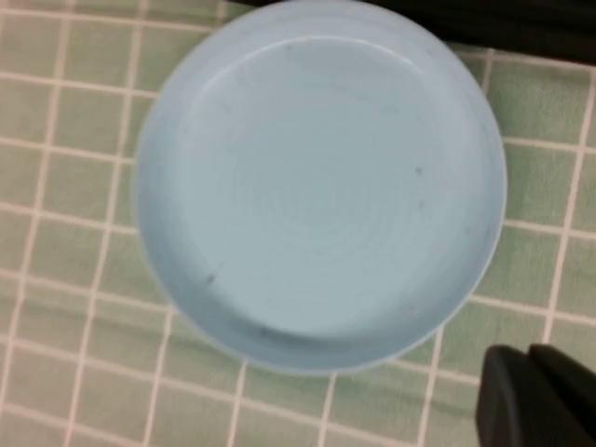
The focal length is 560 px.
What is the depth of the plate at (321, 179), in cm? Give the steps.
True span ≈ 21.2 cm
Opposite edges: (137, 213), (503, 156)
Apparent span = √((503 − 137)² + (213 − 156)²) = 370 px
Depth = focal length × true span ÷ apparent span = 560 × 21.2 ÷ 370 = 32.1 cm
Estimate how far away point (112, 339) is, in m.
0.354
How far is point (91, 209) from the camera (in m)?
0.357
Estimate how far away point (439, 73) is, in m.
0.308
